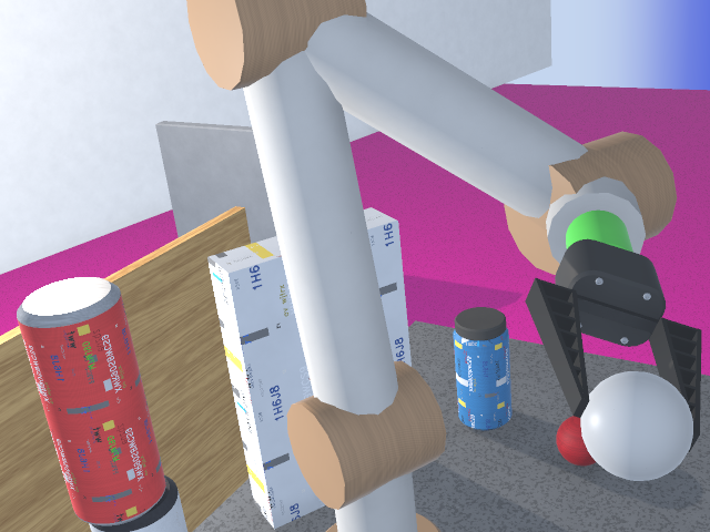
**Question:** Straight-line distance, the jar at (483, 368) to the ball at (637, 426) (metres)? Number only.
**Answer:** 0.570

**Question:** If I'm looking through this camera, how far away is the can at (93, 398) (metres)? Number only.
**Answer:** 0.460

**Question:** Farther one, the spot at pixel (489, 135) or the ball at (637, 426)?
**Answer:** spot at pixel (489, 135)

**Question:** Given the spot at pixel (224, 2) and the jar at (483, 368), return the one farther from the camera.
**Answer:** jar at (483, 368)

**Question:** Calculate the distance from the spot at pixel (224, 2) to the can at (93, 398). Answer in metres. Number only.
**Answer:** 0.324

